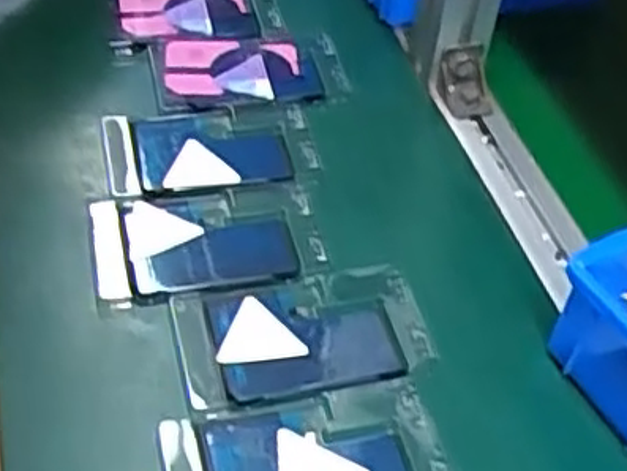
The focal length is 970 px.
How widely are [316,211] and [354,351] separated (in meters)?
0.10

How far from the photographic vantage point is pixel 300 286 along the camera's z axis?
0.51 metres

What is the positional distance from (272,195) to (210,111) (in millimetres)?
76

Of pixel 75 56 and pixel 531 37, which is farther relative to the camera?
pixel 531 37

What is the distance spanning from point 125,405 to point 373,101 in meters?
0.27

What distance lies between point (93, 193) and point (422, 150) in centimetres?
20.0

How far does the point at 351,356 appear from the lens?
0.48 metres

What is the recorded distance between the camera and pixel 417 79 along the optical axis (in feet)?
2.15

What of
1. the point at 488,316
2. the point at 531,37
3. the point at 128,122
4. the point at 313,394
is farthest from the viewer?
the point at 531,37

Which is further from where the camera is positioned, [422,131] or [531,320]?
[422,131]

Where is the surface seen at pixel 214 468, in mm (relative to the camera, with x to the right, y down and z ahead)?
(-44, 103, 431)

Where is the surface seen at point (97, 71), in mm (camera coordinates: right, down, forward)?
(-140, -106, 621)

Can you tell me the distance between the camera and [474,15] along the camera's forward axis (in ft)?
2.01

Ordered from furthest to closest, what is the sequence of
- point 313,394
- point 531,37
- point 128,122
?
point 531,37, point 128,122, point 313,394

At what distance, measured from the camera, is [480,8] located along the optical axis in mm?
610

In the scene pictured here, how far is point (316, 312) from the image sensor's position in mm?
502

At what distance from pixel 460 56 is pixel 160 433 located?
12.68 inches

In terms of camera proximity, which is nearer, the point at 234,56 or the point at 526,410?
the point at 526,410

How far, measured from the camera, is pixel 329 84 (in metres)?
0.63

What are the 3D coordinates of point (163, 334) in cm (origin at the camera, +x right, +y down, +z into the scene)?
(-7.5, 4.9, 48.5)

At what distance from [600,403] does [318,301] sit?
0.15 m

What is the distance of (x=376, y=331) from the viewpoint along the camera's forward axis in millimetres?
490

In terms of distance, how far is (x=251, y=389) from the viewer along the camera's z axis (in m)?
0.46
